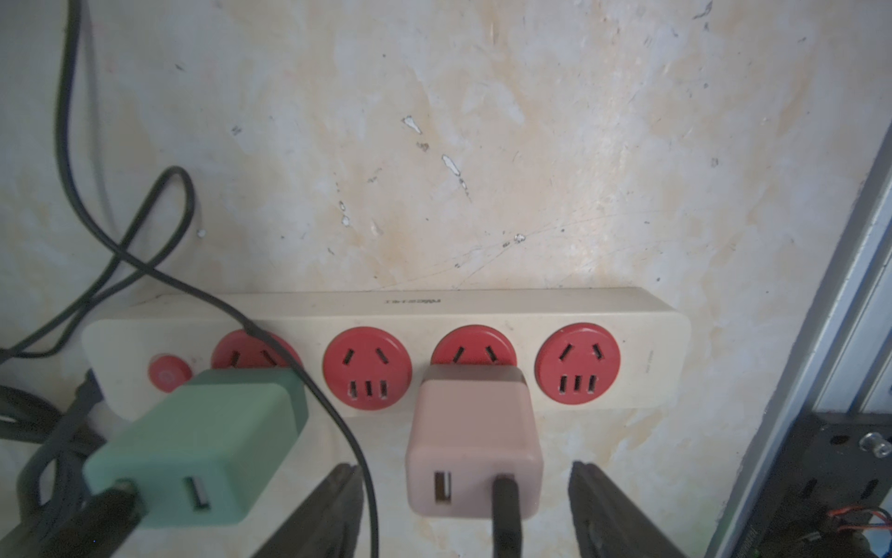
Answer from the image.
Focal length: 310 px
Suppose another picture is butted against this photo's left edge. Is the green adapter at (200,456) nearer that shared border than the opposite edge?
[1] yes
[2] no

1

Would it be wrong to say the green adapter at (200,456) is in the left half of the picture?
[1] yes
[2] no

2

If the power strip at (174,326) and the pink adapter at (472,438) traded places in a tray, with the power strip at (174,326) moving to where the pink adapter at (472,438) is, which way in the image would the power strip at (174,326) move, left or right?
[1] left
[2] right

2

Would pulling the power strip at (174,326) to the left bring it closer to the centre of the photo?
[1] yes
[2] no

2

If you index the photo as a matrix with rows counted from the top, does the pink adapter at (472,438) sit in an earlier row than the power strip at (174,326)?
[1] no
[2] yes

1

